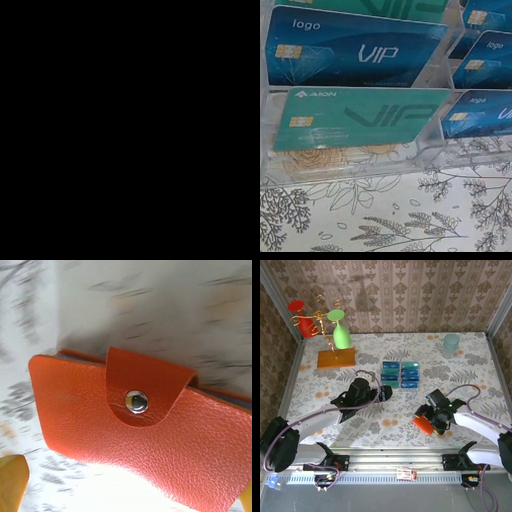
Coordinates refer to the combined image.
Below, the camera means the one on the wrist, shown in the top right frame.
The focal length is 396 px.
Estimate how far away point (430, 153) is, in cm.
25.4
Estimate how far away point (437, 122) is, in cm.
23.5
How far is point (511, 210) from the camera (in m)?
0.276
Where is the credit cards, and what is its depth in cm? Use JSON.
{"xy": [356, 53], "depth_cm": 19.4}
